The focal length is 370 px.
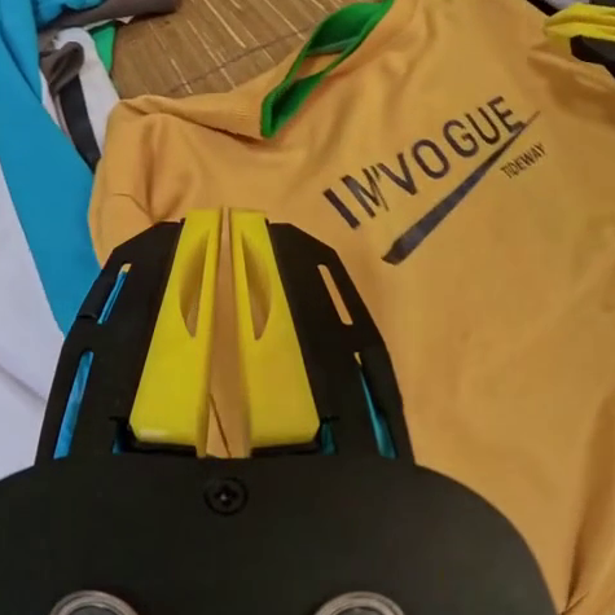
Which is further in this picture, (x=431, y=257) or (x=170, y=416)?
(x=431, y=257)

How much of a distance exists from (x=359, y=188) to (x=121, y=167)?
15.4 centimetres

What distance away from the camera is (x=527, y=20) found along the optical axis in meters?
0.247

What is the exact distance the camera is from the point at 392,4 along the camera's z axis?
0.766 feet

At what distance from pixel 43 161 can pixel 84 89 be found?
0.256 feet

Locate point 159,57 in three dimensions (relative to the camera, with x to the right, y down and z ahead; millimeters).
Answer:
(-128, -220, 253)

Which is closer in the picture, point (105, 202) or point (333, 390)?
point (333, 390)

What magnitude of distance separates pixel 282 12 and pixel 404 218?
8.95 inches

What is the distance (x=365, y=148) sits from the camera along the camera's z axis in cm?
23.8

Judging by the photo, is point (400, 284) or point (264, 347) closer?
point (264, 347)

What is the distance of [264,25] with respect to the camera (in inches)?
10.20

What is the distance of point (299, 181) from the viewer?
0.759 feet

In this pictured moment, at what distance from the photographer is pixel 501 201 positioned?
0.236 m

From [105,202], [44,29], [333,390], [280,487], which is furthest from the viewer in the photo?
[44,29]

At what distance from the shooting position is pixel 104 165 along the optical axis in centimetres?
18.4

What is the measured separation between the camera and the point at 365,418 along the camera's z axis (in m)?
0.073

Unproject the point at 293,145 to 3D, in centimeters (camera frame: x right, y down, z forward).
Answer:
(-0.8, -11.1, 23.6)

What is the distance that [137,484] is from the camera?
0.170 feet

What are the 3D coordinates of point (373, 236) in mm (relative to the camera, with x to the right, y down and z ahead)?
(43, -44, 232)

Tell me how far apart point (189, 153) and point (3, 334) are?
18.7 centimetres

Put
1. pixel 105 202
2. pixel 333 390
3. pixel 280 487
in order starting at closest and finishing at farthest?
1. pixel 280 487
2. pixel 333 390
3. pixel 105 202

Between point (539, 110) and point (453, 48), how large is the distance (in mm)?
90

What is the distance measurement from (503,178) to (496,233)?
0.044 m
